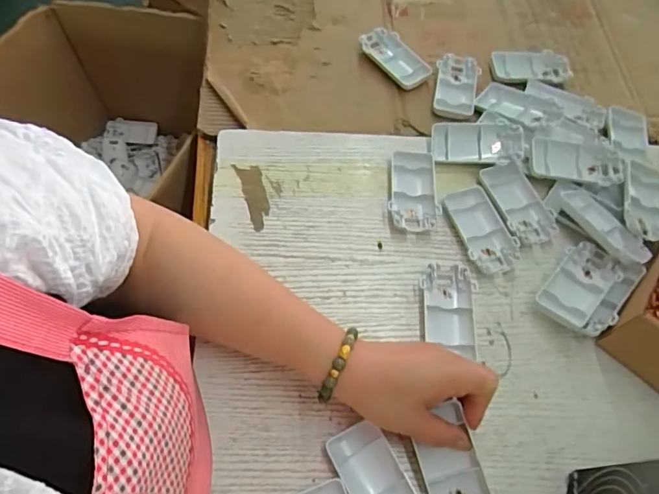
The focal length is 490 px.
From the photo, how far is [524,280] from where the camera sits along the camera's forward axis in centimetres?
46.8

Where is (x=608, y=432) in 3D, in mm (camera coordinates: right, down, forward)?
(232, 155, 410)

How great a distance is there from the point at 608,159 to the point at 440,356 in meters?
0.306

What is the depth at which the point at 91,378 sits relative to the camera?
23.1 centimetres

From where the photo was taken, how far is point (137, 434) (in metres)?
0.243

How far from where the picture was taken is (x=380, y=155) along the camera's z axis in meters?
0.529

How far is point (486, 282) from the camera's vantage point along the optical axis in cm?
46.5

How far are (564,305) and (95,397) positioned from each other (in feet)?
1.246

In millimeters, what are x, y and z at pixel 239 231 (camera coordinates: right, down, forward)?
(-87, -15, 476)

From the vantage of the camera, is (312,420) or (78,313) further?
(312,420)

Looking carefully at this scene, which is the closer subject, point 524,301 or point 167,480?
point 167,480

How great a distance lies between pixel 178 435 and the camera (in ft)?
0.908

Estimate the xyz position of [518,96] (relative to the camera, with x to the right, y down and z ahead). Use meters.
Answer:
(0.215, -0.172, 0.561)

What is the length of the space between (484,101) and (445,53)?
0.094m

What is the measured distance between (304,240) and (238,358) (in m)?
0.128

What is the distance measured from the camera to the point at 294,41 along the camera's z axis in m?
0.612

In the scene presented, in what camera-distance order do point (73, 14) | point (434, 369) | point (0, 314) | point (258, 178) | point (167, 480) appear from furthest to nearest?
point (73, 14)
point (258, 178)
point (434, 369)
point (167, 480)
point (0, 314)

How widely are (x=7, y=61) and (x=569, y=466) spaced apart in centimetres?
96.1

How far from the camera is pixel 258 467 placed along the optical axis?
1.256 ft

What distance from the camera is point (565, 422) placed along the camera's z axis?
0.411m

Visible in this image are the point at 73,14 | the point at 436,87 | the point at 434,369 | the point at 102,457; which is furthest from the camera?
the point at 73,14

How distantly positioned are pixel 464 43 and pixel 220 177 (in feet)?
1.172

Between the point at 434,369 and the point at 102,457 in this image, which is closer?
the point at 102,457
